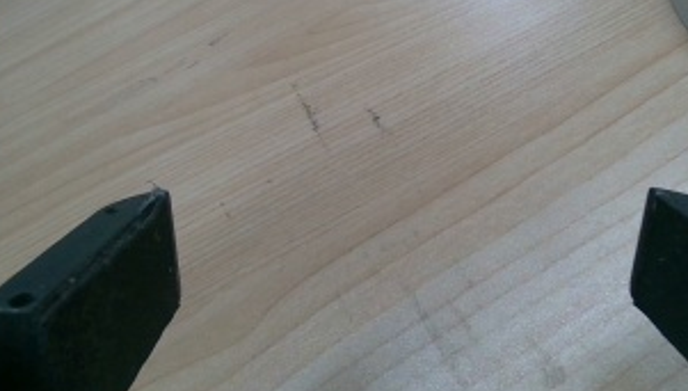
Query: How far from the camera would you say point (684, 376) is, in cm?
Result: Approximately 11.8cm.
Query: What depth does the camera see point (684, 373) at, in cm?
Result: The camera is 11.9cm from point (684, 373).
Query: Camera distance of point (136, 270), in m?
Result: It's 0.082m away.
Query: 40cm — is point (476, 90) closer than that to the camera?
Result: yes
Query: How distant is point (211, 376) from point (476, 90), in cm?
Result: It's about 13.2cm.
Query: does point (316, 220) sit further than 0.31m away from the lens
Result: no
